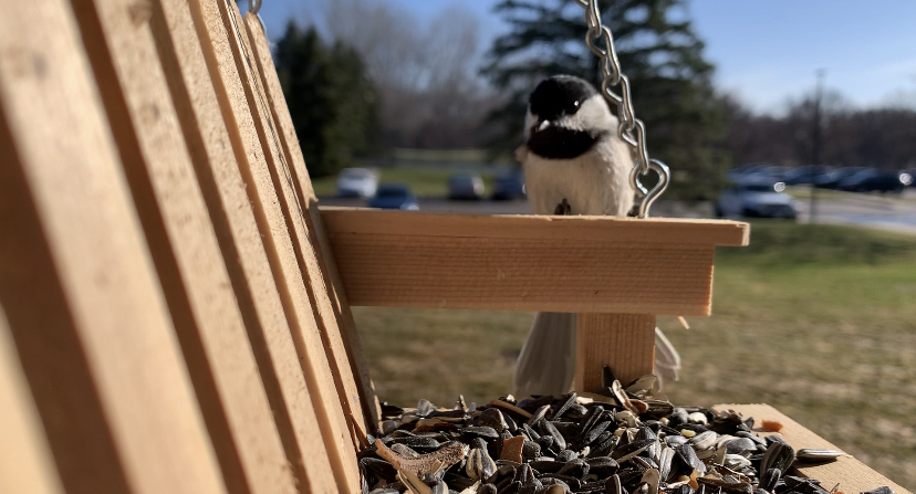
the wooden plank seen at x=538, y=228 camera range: 0.250 m
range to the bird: 0.329 m
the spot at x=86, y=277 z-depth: 0.138 m
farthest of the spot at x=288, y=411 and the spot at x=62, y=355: The spot at x=288, y=411
